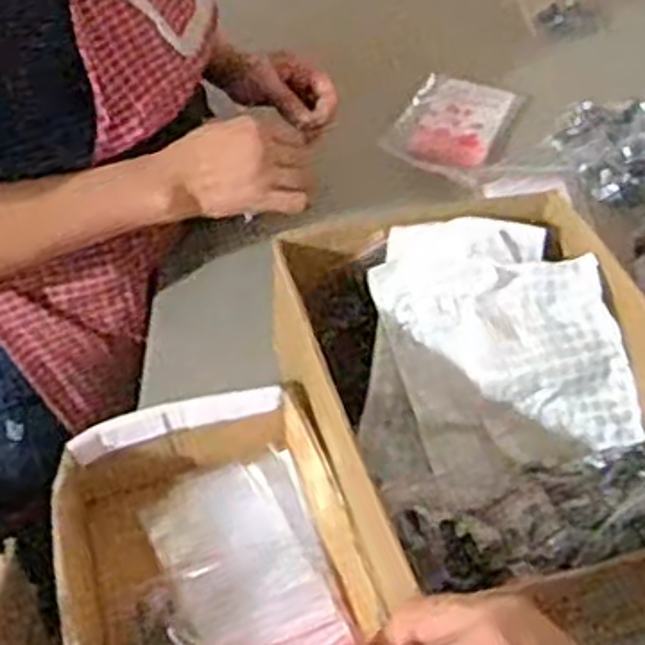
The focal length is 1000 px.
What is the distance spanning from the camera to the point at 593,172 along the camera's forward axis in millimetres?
1046

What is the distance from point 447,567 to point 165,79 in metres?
0.444

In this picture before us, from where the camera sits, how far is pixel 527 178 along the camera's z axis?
1001 mm

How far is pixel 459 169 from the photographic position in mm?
1047

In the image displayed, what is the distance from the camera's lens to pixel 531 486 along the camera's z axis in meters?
0.733

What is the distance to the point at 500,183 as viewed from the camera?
1.019 metres

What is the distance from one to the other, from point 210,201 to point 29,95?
16.8 cm

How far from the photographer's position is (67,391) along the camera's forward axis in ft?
3.030

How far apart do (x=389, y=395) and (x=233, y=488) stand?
0.433 ft

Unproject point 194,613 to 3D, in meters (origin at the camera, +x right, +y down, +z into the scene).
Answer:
(-0.081, 0.186, 0.704)

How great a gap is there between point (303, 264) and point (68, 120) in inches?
8.44

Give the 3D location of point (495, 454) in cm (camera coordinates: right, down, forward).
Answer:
(13.3, 9.8, 78.1)

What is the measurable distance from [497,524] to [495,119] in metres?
0.565

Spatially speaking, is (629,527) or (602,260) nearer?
(629,527)

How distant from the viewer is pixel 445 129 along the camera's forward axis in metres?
1.071

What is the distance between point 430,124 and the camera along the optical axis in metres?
1.078

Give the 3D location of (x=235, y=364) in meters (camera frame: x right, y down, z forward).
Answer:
(-0.070, 0.032, 0.857)

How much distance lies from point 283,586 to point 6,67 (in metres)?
0.415

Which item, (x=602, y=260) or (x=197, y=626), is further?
(x=602, y=260)

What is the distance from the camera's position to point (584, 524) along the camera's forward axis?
69.6 centimetres
